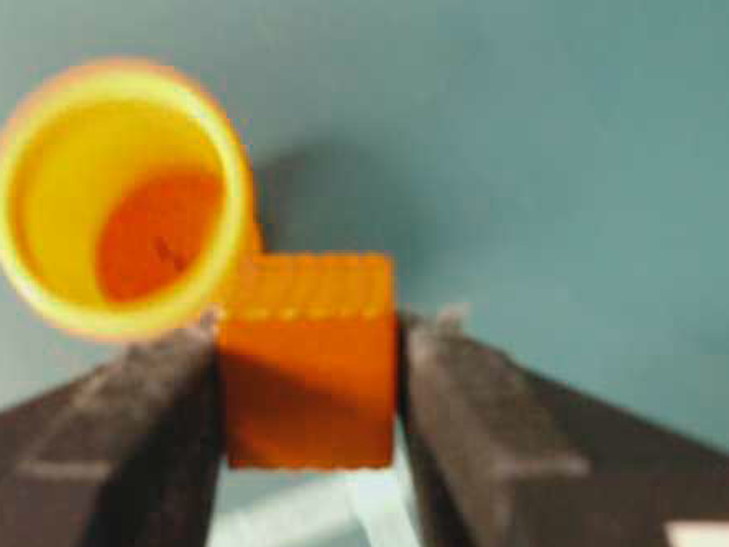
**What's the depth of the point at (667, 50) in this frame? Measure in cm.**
30.9 cm

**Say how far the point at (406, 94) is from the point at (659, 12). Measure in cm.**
7.6 cm

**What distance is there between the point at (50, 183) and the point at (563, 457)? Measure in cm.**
18.6 cm

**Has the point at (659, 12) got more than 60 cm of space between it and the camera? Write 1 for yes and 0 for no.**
0

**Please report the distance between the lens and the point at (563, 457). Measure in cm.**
9.5 cm

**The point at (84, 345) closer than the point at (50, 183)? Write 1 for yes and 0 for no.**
0

